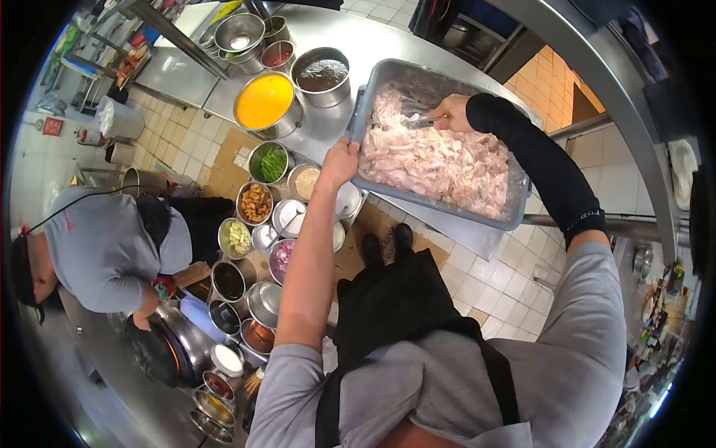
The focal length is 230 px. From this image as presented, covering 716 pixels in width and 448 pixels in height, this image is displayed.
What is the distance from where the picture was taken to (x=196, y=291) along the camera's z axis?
0.869 m

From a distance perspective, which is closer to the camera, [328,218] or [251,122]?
[328,218]

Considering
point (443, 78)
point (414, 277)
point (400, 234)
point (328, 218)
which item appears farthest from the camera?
point (400, 234)

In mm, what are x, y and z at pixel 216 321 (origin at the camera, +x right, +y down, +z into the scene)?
(-557, 385, 722)

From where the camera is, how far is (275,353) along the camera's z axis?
28.2 centimetres

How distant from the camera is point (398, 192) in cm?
50.6

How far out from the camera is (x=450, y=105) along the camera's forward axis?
37.0 centimetres

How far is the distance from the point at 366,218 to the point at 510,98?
43.94 inches

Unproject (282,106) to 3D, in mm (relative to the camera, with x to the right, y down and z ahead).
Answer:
(-206, -318, 543)

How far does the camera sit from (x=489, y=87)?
1.962 ft

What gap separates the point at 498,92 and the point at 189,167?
6.856ft

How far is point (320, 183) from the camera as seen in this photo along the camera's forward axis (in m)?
0.438

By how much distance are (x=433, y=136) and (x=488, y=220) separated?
0.896 ft

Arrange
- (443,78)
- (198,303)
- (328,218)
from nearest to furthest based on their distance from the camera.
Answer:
(328,218) → (443,78) → (198,303)

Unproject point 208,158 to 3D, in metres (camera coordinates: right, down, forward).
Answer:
(-1.193, -0.524, 1.493)

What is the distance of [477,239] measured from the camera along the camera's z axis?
0.655m

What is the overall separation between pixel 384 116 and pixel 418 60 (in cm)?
33.0

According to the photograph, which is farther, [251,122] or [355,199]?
[355,199]

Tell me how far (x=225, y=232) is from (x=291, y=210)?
29.2 centimetres

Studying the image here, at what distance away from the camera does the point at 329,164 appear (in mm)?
453

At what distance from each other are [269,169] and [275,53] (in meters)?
0.425

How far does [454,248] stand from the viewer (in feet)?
4.743

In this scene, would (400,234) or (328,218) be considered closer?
(328,218)
